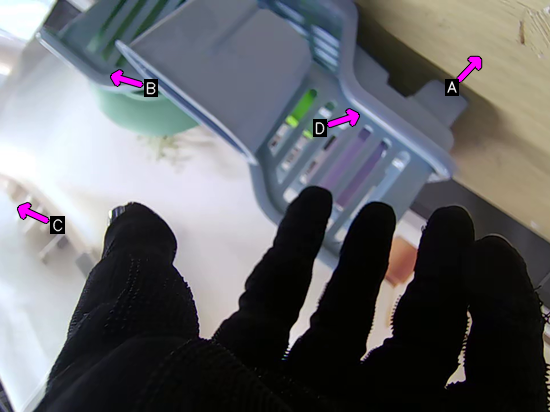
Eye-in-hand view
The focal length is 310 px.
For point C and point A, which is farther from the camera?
point C
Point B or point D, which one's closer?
point D
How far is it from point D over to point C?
120.8 cm
